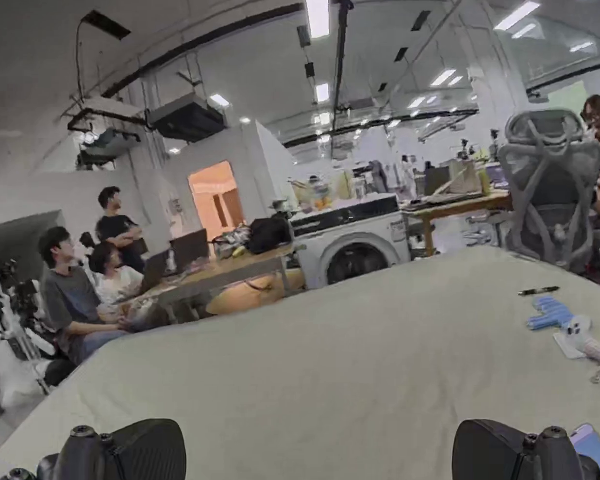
larger camera distance the spot at column 314, row 130 or the spot at column 501, row 409: the spot at column 314, row 130
the spot at column 118, row 424 camera range: 482 mm
camera-to-spot at column 554, row 369 distance: 299 mm
real distance the spot at column 554, row 369 to the spot at column 314, row 130: 8059 mm
